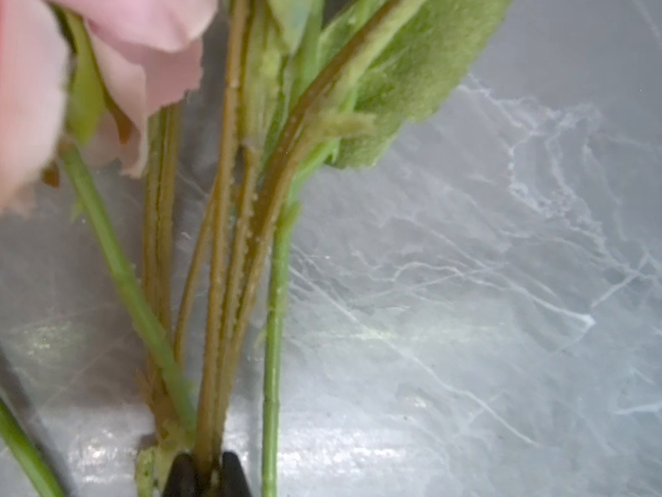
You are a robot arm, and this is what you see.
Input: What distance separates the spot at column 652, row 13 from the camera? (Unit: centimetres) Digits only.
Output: 13.7
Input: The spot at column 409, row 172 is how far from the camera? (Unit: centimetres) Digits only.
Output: 12.2
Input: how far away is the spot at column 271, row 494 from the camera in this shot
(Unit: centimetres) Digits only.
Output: 12.4
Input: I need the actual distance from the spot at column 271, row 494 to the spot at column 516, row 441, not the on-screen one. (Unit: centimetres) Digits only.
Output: 7.3
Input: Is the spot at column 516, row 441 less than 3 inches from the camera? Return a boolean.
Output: False
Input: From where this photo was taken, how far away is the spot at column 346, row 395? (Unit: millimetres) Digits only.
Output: 127
